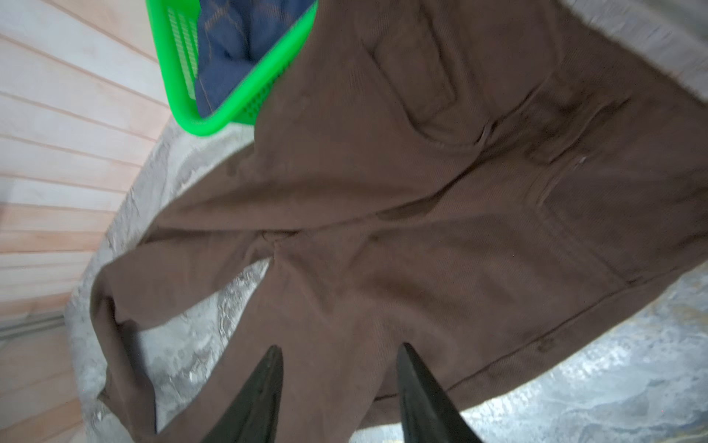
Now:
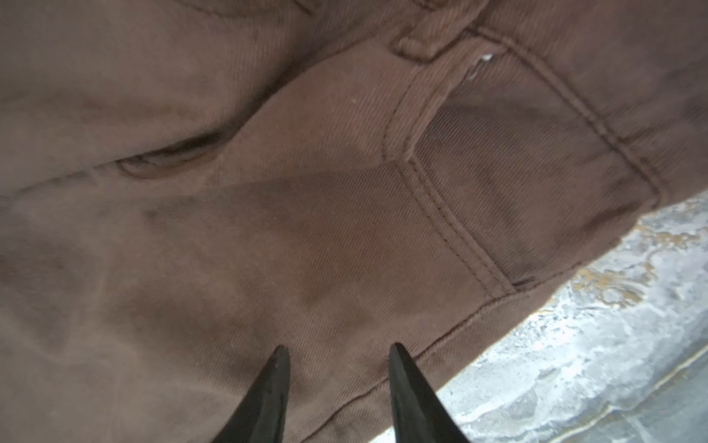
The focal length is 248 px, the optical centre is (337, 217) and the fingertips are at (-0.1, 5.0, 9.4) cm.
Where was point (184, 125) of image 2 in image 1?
[412, 196]
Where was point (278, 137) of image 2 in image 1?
[464, 199]
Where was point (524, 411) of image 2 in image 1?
[637, 410]
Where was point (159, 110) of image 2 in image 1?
[398, 190]
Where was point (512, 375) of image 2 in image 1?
[624, 378]
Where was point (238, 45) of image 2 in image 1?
[447, 165]
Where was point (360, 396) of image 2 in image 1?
[507, 355]
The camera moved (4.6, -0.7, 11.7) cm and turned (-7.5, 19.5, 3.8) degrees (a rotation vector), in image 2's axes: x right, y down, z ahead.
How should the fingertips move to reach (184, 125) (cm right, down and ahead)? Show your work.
Match in image 1: (412, 196)
Lens distortion: small
Corrected for the turn = (412, 196) rotated by (7.5, -19.5, -3.8) degrees = (323, 162)
Disparity in x = 323 − 184 = 139 px
Pixels from centre = 323 − 337 = -14 px
Depth = (focal length × move right − pixels from centre × move ahead) / disparity = (248 × 4.6 − (-14) × 11.7) / 139 = (1140.8 − (-163.8)) / 139 = 1304.6 / 139 = 9.4 cm
Right of the camera ≈ -5.7 cm
Down from the camera ≈ -3.2 cm
Offset = (right, down, depth) − fingertips = (-5.7, -3.2, 9.4) − (-0.1, 5.0, 9.4) = (-5.6, -8.2, 0.0) cm
If I closed now, would that point be between the fingertips? no
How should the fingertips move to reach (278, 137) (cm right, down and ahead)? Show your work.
Match in image 1: (464, 199)
Lens distortion: small
Corrected for the turn = (464, 199) rotated by (7.5, -19.5, -3.8) degrees = (369, 164)
Disparity in x = 369 − 278 = 91 px
Pixels from centre = 369 − 337 = 32 px
Depth = (focal length × move right − pixels from centre × move ahead) / disparity = (248 × 4.6 − 32 × 11.7) / 91 = (1140.8 − 374.4) / 91 = 766.4 / 91 = 8.4 cm
Right of the camera ≈ -2.0 cm
Down from the camera ≈ -2.5 cm
Offset = (right, down, depth) − fingertips = (-2.0, -2.5, 8.4) − (-0.1, 5.0, 9.4) = (-1.9, -7.5, -1.0) cm
If I closed now, would that point be between the fingertips? no
